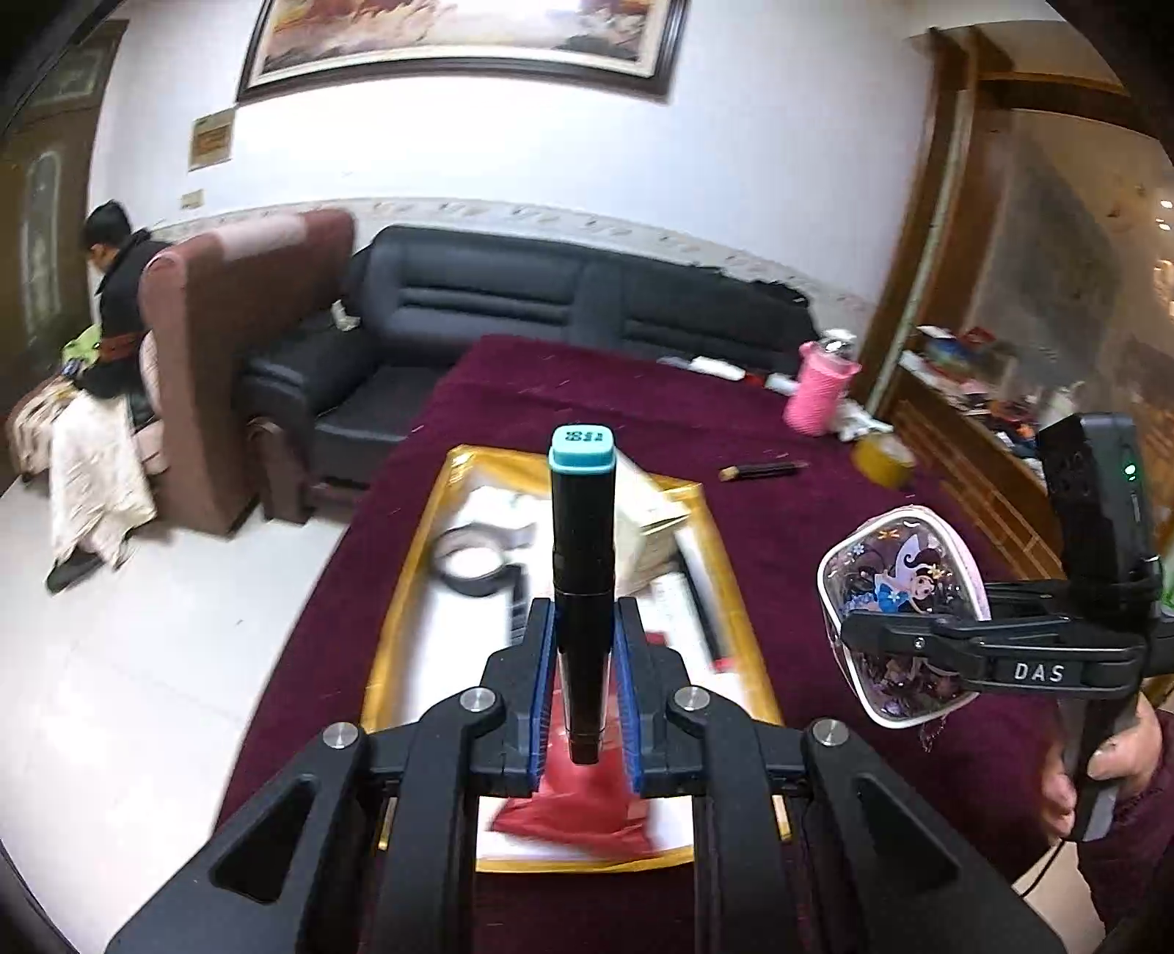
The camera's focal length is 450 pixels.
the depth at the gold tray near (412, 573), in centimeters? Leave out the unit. 26.6
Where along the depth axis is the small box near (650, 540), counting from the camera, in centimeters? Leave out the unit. 31.0
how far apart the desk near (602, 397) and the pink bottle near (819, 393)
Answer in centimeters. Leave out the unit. 35.4
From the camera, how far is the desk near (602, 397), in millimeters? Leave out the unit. 632
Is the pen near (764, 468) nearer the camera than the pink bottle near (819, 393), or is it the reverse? pen
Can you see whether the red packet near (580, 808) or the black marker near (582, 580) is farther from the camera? red packet
